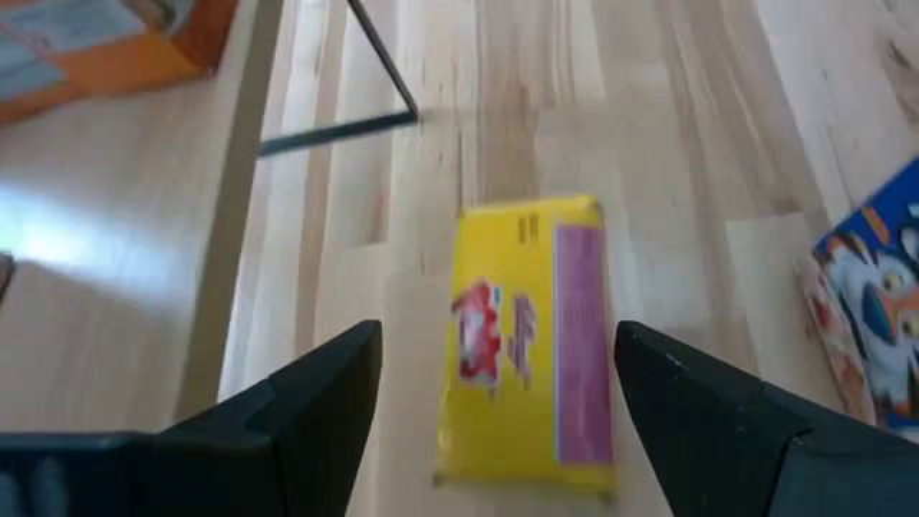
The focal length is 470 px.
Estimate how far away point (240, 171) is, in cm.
13.0
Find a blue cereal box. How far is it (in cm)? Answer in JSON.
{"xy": [859, 277], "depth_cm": 16.4}
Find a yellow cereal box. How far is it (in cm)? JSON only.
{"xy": [524, 424], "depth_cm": 10.1}
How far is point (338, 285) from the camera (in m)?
0.27
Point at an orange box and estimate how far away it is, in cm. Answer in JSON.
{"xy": [117, 48], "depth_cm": 12.6}
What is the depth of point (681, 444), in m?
0.08
